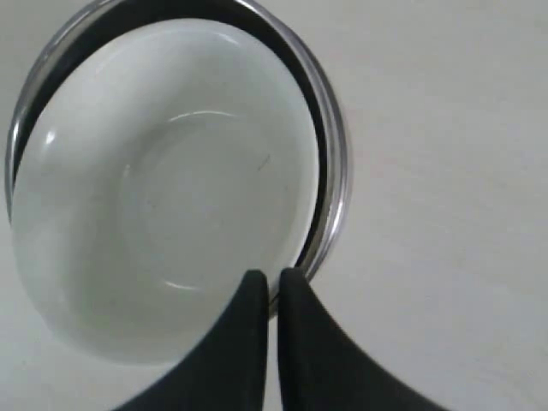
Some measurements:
Question: Between the spot at (431,261) and the white bowl near (163,197), what's the distance? (Unit: centimetres) Answer in a sentence.
Answer: That's roughly 13.3 cm.

Question: Of the two, the spot at (182,394) and the white bowl near (163,197), which one is farther back? Tell me briefly.
Answer: The white bowl near (163,197), I'd say.

Question: what is distance of the spot at (384,259) to the camera
(Unit: centimetres) Tell me briefly.
Answer: Maybe 20.0 cm.

Question: distance camera the spot at (431,261)
(Unit: centimetres) Tell me briefly.
Answer: Close to 19.3 cm.

Question: Could you estimate how far the spot at (527,346) is from the camera? (Unit: centimetres) Answer in a sentence.
Answer: It's roughly 18.0 cm from the lens.

Question: What depth does the camera see the spot at (390,307) at? (Unit: centimetres) Tell me briefly.
Answer: About 19.9 cm from the camera.

Question: For the log: distance between the spot at (390,307) and the spot at (532,302)? (Unit: centimetres) Tell me briefly.
Answer: approx 5.8 cm

Question: If I drew a straight line from the spot at (249,225) to the spot at (182,394), how long would it be? (Unit: centimetres) Tell me briefly.
Answer: 14.1 cm

